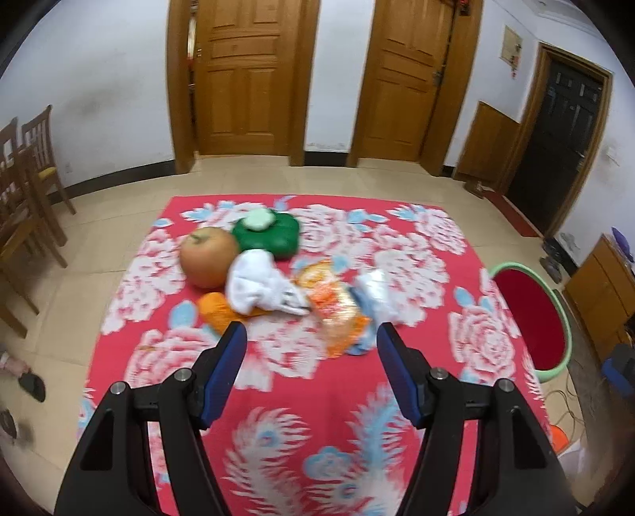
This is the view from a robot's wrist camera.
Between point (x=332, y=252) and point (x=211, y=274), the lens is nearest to point (x=211, y=274).
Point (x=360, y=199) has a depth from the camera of 442mm.
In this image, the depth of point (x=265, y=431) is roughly 167mm.
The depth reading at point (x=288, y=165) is 1781mm.
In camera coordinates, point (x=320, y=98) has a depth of 1414mm.
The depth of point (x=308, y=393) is 197mm.
